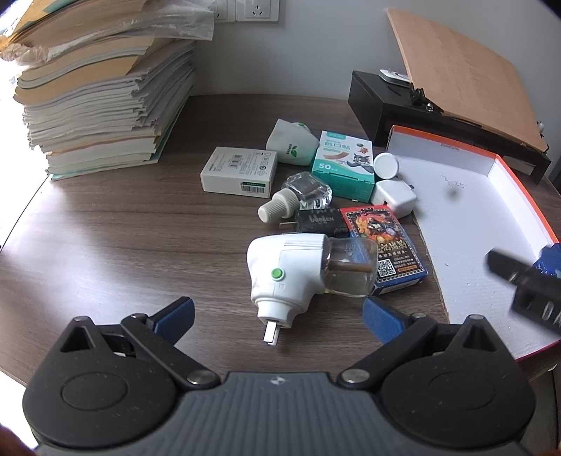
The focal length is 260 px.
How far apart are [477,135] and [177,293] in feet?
1.614

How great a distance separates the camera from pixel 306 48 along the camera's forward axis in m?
0.423

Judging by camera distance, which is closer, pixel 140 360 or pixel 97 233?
pixel 140 360

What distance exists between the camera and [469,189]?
1.049 feet

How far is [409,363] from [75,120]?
0.390 m

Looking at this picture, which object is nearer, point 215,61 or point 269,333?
point 269,333

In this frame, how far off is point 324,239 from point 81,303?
220 millimetres

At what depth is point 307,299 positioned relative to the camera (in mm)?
175

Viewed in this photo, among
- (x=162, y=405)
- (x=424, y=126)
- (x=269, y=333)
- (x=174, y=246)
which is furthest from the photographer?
(x=424, y=126)

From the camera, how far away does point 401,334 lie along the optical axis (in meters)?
0.079

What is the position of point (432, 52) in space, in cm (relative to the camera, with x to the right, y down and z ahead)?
(27.9, -34.4, 32.5)

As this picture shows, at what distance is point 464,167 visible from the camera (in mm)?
351

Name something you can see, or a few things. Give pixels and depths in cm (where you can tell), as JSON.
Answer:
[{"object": "white charger", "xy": [395, 199], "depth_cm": 25.1}, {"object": "teal plaster box", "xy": [343, 163], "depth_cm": 27.7}, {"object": "black charger", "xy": [321, 221], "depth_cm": 23.2}, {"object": "red card box", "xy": [382, 241]}, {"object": "white box", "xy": [237, 169], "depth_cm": 26.9}, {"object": "clear bottle", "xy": [301, 197]}]

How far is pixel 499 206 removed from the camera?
11.92 inches

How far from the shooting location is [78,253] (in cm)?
21.8

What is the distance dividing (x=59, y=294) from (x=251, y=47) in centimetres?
52.7

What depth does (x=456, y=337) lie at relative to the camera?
0.233 feet

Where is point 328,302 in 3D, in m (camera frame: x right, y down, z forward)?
(0.039, 0.050, 0.204)
